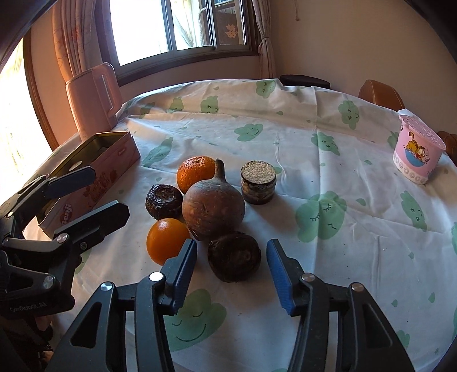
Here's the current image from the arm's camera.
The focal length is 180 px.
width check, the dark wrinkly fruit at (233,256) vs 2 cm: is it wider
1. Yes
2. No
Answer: 1
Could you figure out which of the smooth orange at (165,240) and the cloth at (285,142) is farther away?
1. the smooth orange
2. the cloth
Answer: 2
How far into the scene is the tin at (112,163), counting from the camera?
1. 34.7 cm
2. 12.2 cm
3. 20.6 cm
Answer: 3
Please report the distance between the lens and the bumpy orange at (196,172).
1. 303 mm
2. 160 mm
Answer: 2
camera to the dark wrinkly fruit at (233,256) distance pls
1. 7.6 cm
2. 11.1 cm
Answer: 2
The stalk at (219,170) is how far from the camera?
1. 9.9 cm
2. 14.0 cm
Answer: 2
